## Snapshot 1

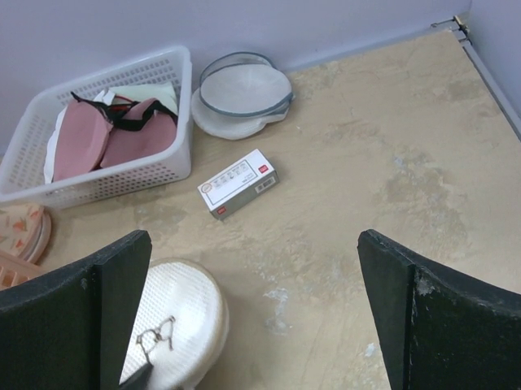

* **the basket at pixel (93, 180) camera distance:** 0.542 metres
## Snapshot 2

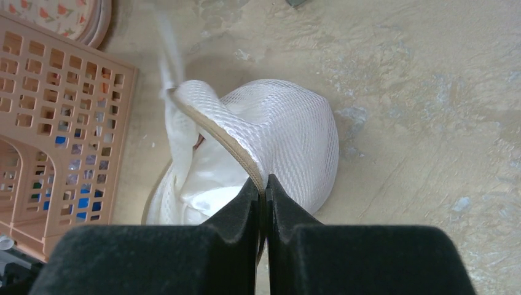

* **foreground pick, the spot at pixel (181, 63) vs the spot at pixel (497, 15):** the spot at pixel (497, 15)
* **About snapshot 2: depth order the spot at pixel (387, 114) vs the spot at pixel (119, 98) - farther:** the spot at pixel (119, 98)
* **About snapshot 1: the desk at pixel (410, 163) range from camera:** 0.494 metres
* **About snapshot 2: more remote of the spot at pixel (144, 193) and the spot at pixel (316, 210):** the spot at pixel (144, 193)
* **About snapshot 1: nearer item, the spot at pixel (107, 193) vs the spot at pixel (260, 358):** the spot at pixel (260, 358)
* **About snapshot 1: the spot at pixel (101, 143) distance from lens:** 0.520 metres
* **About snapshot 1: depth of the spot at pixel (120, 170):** 0.504 metres
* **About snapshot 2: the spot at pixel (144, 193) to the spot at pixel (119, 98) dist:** 0.148 metres
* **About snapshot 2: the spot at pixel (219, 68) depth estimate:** 0.350 metres
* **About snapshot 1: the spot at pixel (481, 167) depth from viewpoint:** 0.461 metres
